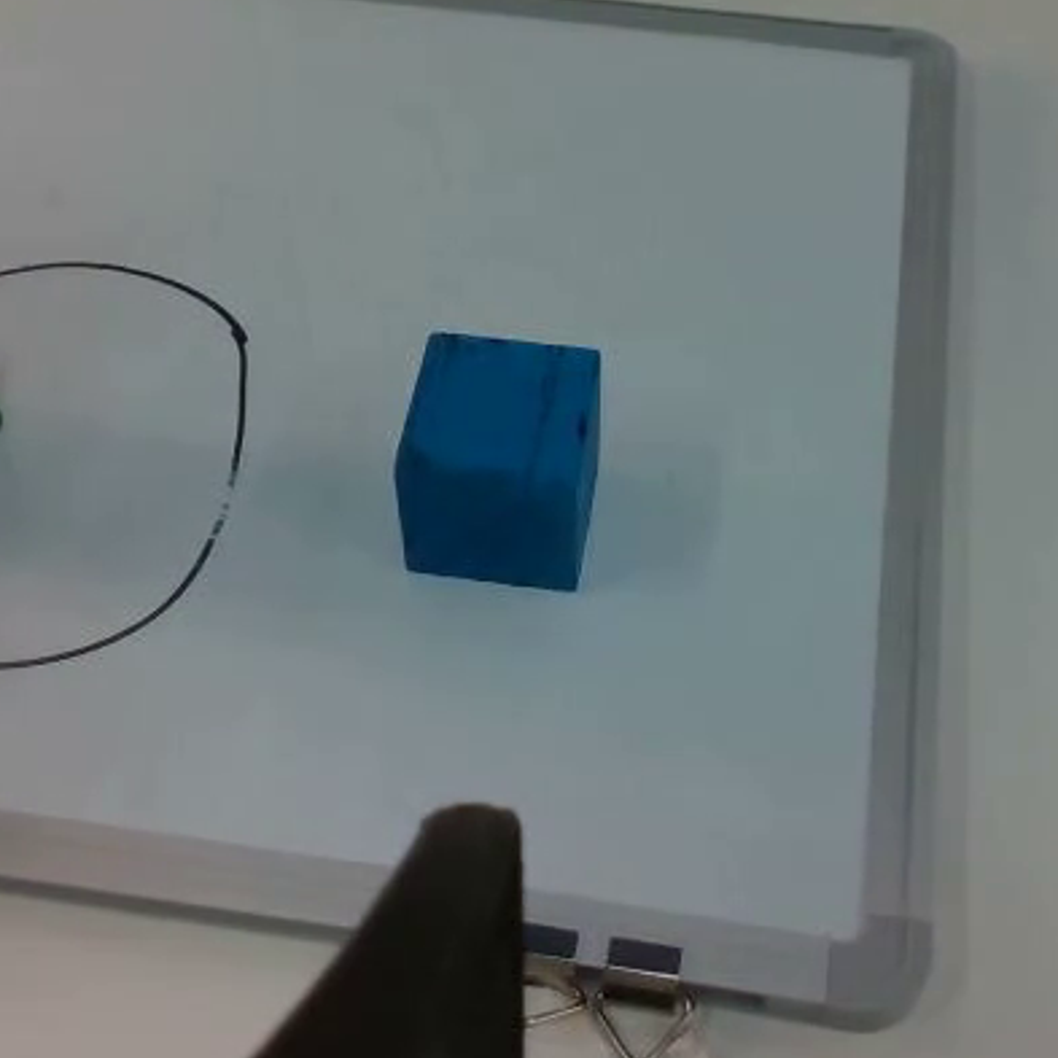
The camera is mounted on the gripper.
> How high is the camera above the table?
The camera is at 385 millimeters.
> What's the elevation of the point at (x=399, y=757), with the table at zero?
Its height is 0 millimeters.
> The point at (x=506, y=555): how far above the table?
It's 20 millimeters up.
